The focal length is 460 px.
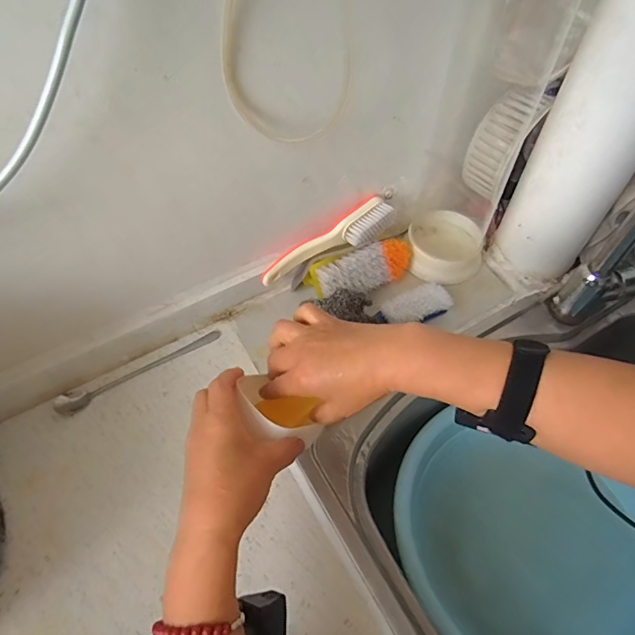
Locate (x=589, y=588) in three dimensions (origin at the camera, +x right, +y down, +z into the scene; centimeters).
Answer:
(31.9, 31.8, 55.2)

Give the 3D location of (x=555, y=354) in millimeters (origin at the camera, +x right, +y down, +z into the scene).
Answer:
(169, 26, 329)

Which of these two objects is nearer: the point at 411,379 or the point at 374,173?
the point at 411,379

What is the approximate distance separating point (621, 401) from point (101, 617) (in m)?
0.456

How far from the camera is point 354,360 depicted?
1.205 feet

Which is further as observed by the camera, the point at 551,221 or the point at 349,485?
the point at 551,221

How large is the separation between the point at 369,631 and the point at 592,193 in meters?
0.501

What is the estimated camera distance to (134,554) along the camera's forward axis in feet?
1.462

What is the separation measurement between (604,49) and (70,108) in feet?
1.489

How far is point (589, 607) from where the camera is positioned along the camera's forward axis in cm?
54.4

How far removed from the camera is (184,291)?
0.560 m

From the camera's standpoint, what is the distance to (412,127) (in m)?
0.543

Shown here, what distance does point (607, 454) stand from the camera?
0.993 ft

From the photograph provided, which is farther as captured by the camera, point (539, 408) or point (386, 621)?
point (386, 621)

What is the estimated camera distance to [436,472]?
2.036ft

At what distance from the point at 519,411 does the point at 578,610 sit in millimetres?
383

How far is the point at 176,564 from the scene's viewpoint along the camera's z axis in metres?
0.297

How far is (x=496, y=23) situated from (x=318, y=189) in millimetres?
248

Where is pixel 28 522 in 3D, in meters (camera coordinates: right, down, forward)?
(-0.286, 0.203, 0.461)

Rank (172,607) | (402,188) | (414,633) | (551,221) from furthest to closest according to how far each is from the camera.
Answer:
1. (402,188)
2. (551,221)
3. (414,633)
4. (172,607)

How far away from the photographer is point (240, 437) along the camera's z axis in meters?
0.357

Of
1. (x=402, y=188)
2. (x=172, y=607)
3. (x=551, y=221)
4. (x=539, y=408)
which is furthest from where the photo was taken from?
(x=402, y=188)

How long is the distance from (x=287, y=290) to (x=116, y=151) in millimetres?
281
